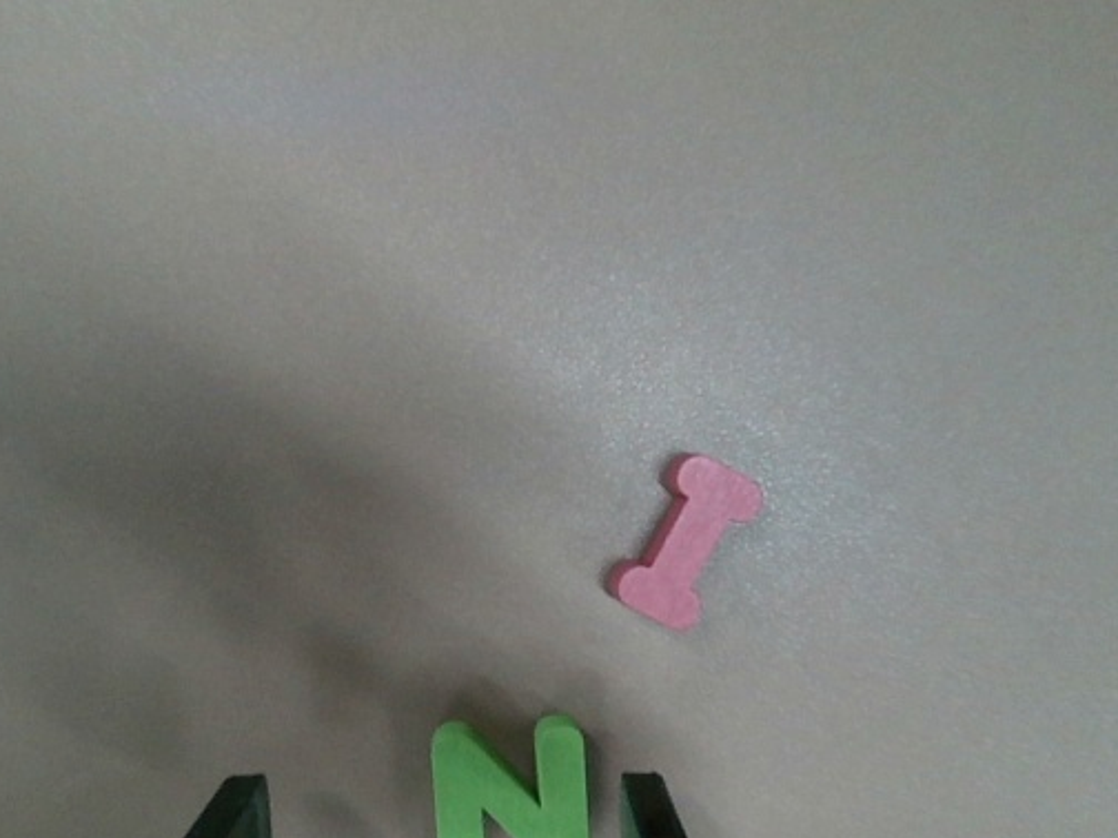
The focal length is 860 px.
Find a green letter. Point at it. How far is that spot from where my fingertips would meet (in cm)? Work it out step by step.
Where the fingertips would meet: pixel (444, 810), depth ≈ 16.4 cm
Green letter: pixel (475, 783), depth ≈ 16.2 cm
Forward = object depth - fingertip depth = 16.2 - 16.4 = -0.2 cm
Right of the fingertips ≈ 0.6 cm
Down from the fingertips ≈ -0.6 cm
Distance = sqrt(forward^2 + right^2 + down^2) = sqrt((-0.2)^2 + 0.6^2 + (-0.6)^2) = 0.9 cm
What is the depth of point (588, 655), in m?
0.168
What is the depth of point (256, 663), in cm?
16.7
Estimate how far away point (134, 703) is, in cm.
16.7
